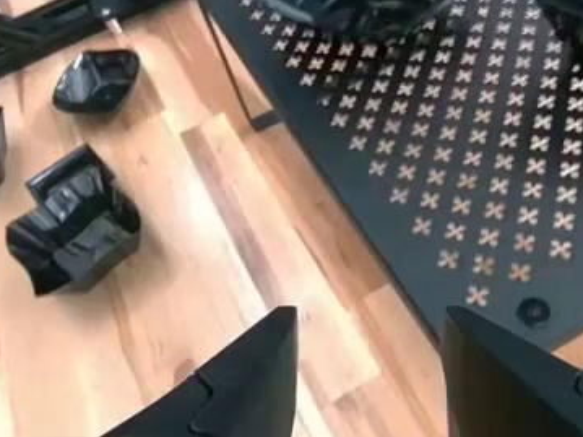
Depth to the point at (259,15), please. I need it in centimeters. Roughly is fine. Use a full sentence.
Measured from the camera, the point at (259,15) is 28 cm away.
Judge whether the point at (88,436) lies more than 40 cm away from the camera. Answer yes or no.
No.
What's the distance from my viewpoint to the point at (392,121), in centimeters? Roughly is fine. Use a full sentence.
The point at (392,121) lies at roughly 22 cm from the camera.
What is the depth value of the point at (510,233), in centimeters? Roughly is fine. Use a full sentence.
The depth at the point at (510,233) is 17 cm.
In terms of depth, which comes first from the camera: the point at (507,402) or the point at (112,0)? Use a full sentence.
Comparing the point at (507,402) and the point at (112,0), the smaller distance from the camera belongs to the point at (507,402).
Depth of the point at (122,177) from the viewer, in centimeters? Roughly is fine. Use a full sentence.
Measured from the camera, the point at (122,177) is 46 cm away.
